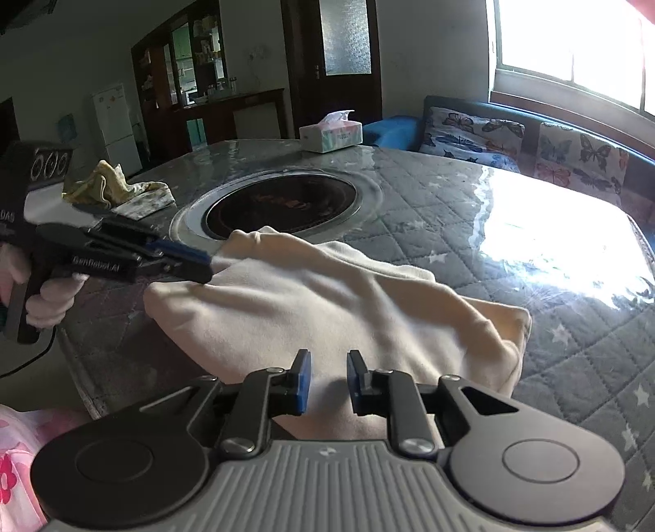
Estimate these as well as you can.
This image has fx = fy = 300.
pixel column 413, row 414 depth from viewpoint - 6.8cm
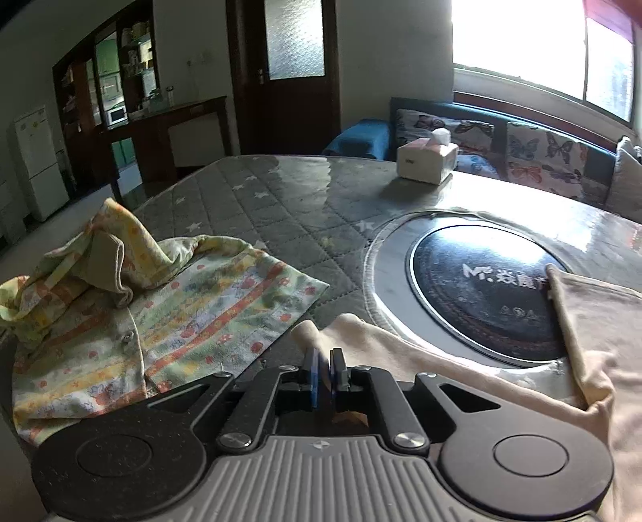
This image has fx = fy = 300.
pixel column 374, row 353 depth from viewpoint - 20.7cm
